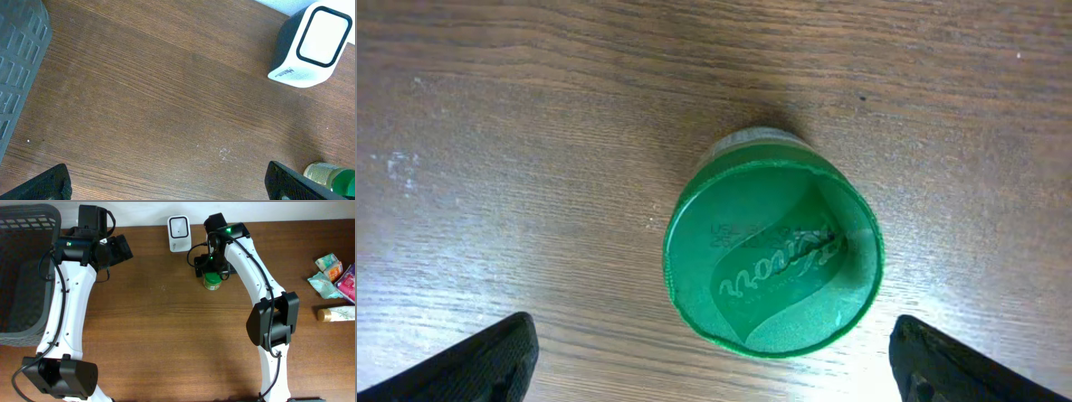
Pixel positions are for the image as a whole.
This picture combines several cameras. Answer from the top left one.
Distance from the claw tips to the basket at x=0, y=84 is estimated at 9.4 in.
